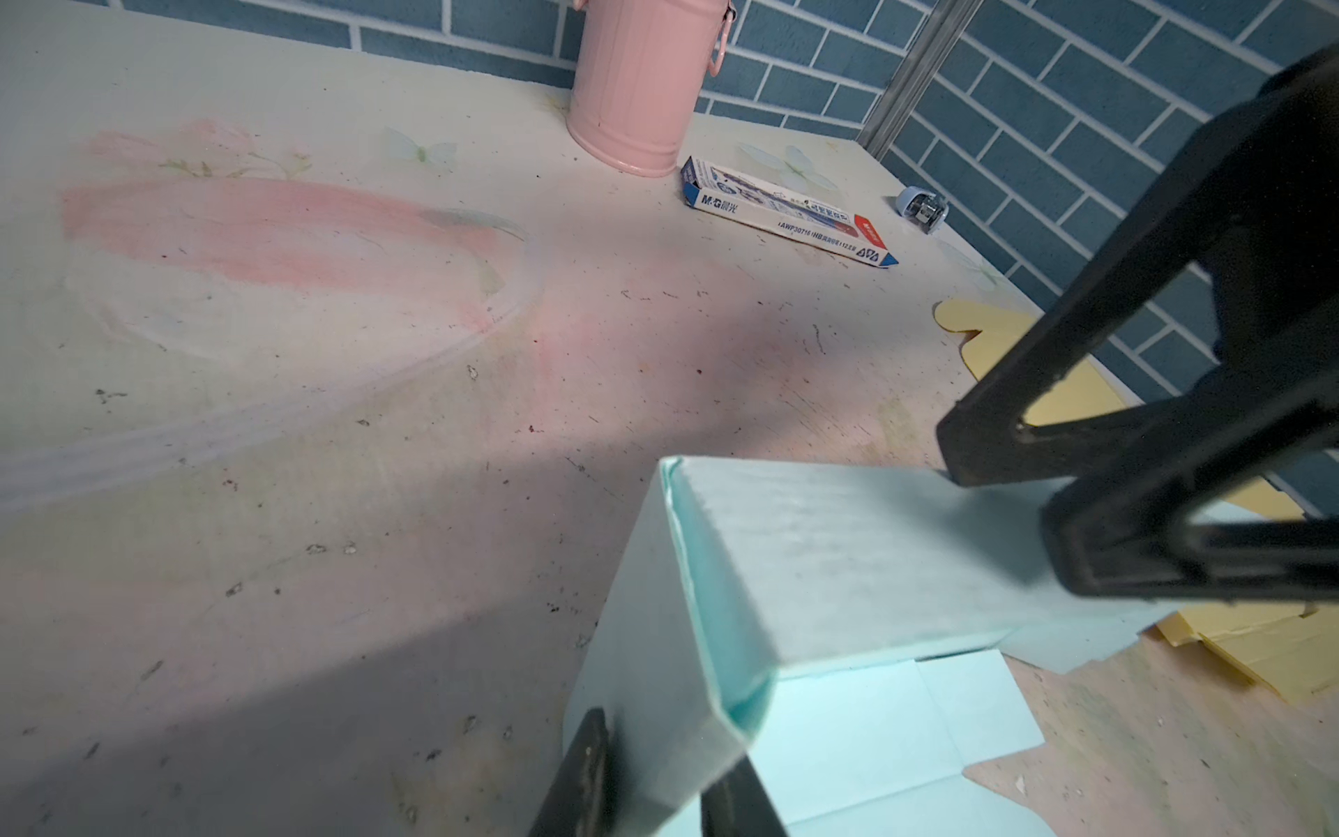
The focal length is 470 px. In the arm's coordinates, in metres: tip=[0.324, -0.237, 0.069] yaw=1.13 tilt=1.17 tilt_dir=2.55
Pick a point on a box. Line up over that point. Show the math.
Box: at (727, 193)
Spot straight below the gripper: (647, 729)
Offset right in the picture ≈ 0.080 m
Offset up in the picture ≈ 0.355 m
Picture right, in the arm's axes = (cos(yaw), sin(yaw)) = (cos(1.13), sin(1.13)) = (0.427, 0.904)
Picture up, in the arm's axes = (-sin(yaw), cos(yaw)) = (-0.904, 0.427)
Move = offset right × picture right + offset up × picture up = 0.080 × (0.427, 0.904) + 0.355 × (-0.904, 0.427) = (-0.287, 0.224) m
New position = tip + move = (0.324, -0.237) + (-0.287, 0.224) = (0.037, -0.013) m
Distance to move = √((-0.287)² + 0.224²) = 0.364 m
Lined up already (within 0.02 m)? 0.364 ≥ 0.02, so no
